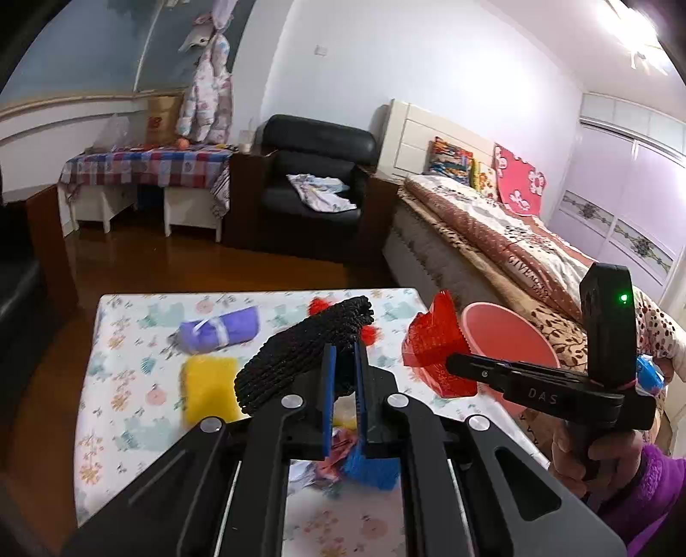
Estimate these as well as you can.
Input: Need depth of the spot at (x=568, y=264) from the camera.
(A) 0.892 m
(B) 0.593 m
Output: B
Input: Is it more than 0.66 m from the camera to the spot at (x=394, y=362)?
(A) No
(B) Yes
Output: A
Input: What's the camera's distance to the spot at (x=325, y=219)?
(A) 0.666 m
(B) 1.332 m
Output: B
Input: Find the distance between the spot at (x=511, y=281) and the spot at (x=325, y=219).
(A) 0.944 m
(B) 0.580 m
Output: A
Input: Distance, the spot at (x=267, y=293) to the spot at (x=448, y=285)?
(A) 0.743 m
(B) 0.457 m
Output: A
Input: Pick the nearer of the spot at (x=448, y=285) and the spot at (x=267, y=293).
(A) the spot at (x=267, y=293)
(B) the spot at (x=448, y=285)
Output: A
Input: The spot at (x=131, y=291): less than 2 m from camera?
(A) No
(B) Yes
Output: B
